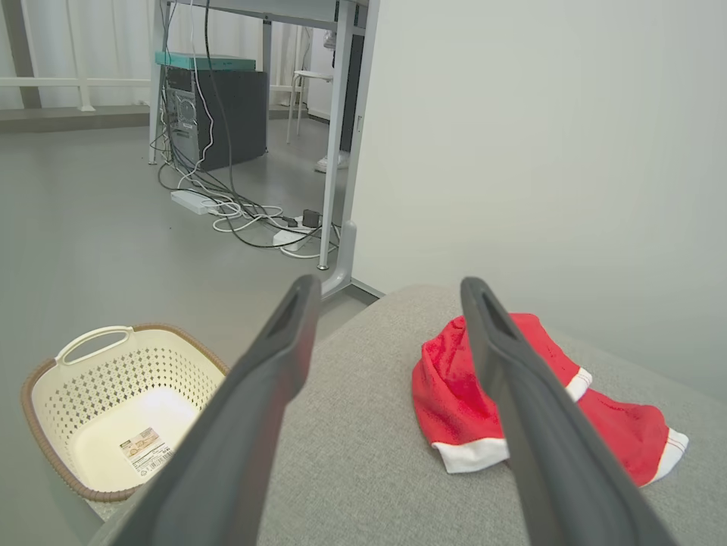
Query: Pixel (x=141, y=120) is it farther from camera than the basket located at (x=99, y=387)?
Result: yep
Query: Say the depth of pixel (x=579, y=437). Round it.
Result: 6 centimetres
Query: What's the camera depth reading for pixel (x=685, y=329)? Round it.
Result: 61 centimetres
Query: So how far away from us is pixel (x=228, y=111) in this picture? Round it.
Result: 178 centimetres
